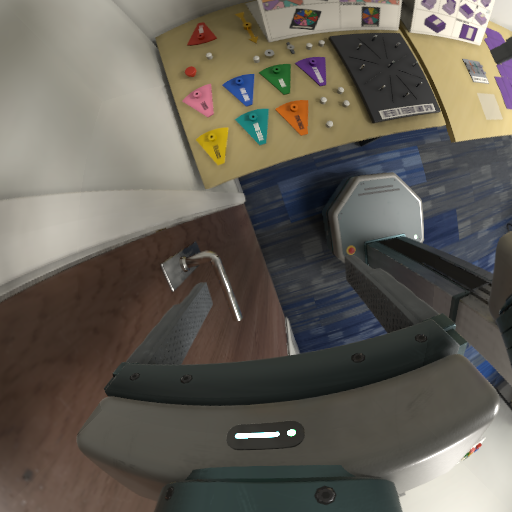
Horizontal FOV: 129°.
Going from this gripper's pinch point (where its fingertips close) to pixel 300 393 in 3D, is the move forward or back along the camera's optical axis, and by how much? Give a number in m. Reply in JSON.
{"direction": "back", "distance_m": 0.151}

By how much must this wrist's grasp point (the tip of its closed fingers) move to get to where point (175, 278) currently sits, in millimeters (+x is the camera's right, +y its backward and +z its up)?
(-132, -101, -8)

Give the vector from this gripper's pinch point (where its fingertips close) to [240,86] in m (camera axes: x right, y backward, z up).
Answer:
(-0.056, -0.241, 0.436)

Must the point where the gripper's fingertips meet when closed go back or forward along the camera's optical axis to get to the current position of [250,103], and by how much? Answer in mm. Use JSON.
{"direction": "forward", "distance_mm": 253}

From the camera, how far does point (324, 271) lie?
138.8cm

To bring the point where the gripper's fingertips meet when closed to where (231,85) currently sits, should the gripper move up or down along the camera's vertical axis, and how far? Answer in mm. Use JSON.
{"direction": "up", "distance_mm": 441}

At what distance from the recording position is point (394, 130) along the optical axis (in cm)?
44.9

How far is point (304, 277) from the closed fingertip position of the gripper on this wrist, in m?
1.240

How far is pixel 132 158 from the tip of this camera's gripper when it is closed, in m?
0.265

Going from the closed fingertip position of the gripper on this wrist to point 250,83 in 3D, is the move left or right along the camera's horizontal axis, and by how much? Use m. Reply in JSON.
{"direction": "left", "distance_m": 0.032}

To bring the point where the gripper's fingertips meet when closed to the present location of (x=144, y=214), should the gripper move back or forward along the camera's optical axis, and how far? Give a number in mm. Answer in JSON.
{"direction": "forward", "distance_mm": 50}

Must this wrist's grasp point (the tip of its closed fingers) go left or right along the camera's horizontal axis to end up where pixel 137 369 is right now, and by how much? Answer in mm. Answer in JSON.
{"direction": "left", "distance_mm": 68}

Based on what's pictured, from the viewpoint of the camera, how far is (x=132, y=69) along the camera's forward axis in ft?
0.998

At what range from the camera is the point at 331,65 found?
416mm

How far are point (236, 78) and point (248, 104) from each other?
84 mm

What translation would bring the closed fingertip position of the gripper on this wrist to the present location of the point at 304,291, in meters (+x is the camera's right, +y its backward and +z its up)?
(0.293, -1.226, -0.205)

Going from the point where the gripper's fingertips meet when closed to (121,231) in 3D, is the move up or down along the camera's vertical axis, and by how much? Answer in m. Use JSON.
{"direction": "up", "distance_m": 0.049}

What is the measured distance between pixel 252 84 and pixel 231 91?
0.054 meters

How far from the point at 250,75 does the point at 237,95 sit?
0.217 feet

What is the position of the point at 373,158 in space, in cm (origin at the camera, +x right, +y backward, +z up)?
(71.8, -117.9, 59.6)
